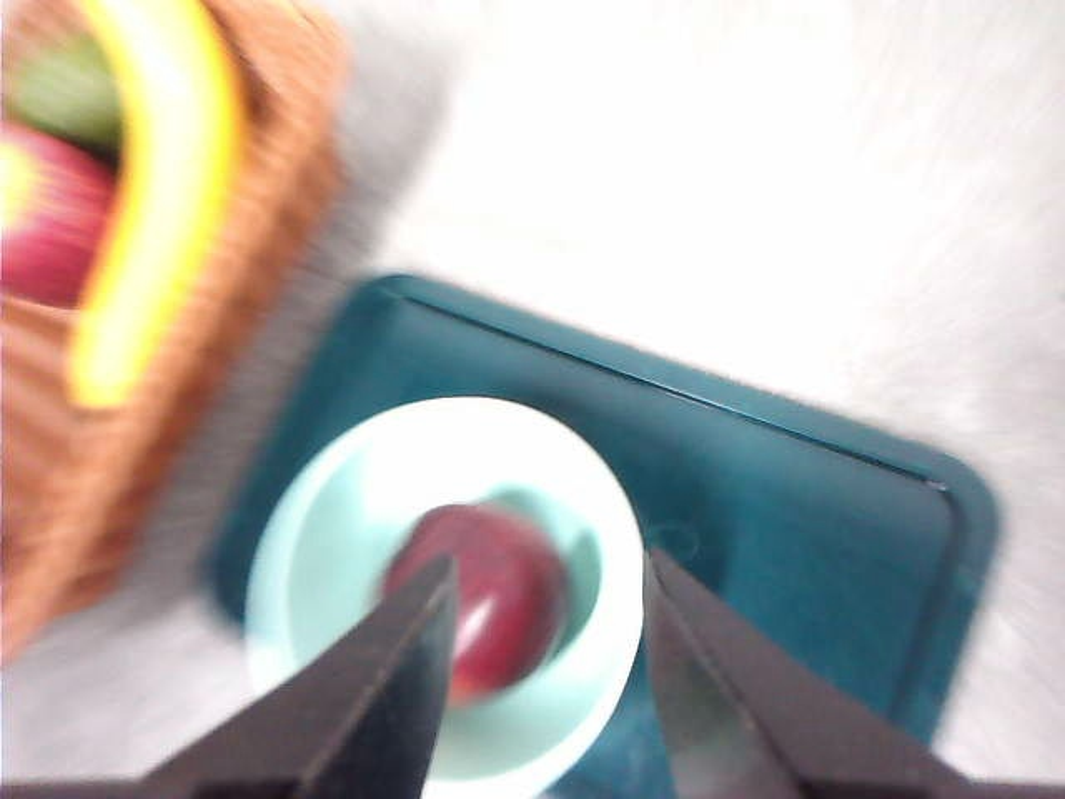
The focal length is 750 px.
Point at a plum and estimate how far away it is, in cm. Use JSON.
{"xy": [485, 598], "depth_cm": 22.5}
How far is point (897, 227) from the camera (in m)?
0.287
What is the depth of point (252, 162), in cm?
31.3
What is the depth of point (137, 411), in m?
0.267
